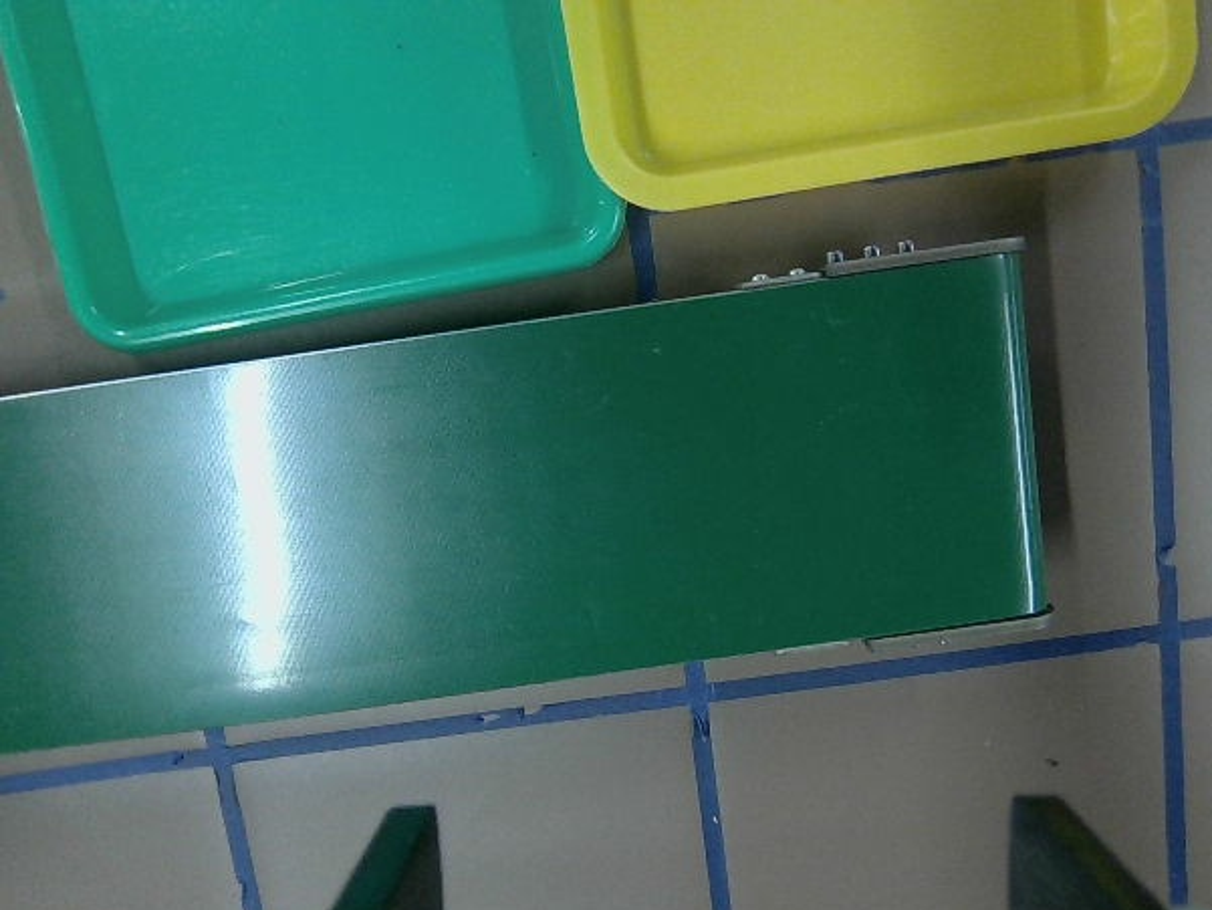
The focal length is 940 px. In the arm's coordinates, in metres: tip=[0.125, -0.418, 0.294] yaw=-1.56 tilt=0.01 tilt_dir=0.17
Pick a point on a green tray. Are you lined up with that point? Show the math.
Green tray: pixel (253, 162)
Where the gripper would land: (681, 568)
Gap right in the picture ≈ -0.189 m
Gap up in the picture ≈ 0.181 m
Picture right, in the arm's axes = (cos(yaw), sin(yaw)) = (cos(-1.56), sin(-1.56)) = (0.011, -1.000)
Picture up, in the arm's axes = (-sin(yaw), cos(yaw)) = (1.000, 0.011)
Move = gap right * picture right + gap up * picture up = -0.189 * (0.011, -1.000) + 0.181 * (1.000, 0.011) = (0.179, 0.191) m
New position = tip + move = (0.125, -0.418) + (0.179, 0.191) = (0.304, -0.227) m
Length of the move = sqrt(0.179^2 + 0.191^2) = 0.262 m
Lined up (within 0.02 m)? 0.262 >= 0.02, so no
